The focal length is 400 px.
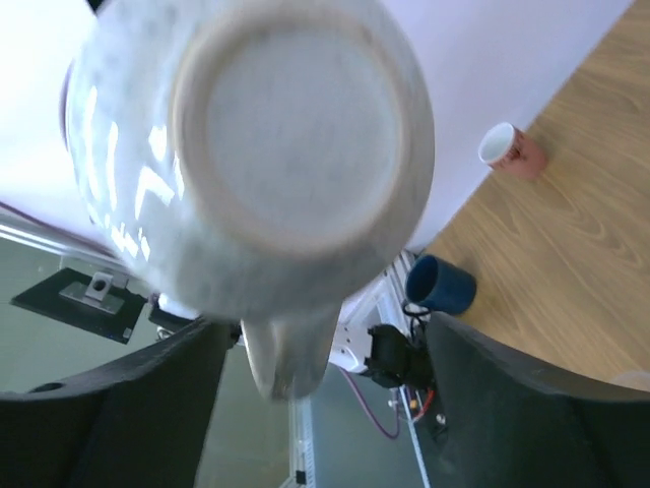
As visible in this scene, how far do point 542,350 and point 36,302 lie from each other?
844 millimetres

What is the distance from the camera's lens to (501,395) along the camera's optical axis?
0.081m

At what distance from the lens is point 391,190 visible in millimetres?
98

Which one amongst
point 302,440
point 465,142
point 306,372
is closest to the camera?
point 306,372

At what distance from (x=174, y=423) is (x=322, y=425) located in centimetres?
92.0

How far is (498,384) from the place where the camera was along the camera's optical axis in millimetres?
82

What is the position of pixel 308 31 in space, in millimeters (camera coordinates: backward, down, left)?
(-90, -51, 5)

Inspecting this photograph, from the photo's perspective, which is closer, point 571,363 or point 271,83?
point 271,83

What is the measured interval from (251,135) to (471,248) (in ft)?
2.230

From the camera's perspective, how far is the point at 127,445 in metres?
0.077

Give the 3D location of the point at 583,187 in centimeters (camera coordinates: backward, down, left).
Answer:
(-54.8, -9.3, -35.8)

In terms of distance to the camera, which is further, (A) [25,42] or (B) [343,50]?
(A) [25,42]

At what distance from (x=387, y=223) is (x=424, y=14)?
0.651m

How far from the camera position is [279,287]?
0.318 ft

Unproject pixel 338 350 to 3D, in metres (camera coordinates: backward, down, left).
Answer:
(-0.588, 0.143, -0.015)

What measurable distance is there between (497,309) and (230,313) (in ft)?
1.920

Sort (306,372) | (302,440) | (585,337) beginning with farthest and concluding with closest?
(302,440)
(585,337)
(306,372)

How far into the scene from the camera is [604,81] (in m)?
0.582

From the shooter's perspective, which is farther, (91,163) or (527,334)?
(527,334)

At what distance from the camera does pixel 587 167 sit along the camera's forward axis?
1.821 feet

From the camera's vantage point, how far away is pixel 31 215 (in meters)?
0.755

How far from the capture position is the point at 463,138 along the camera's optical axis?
0.749m

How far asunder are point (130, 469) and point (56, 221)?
857mm
